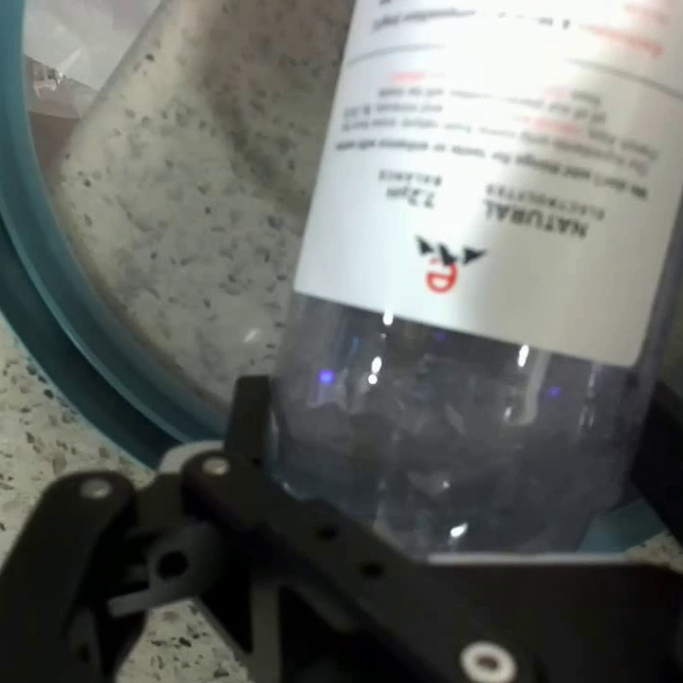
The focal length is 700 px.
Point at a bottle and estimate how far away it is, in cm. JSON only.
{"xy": [497, 190], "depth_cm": 12.0}
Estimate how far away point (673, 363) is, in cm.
21.4
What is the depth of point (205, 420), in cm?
19.6
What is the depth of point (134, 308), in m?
0.199
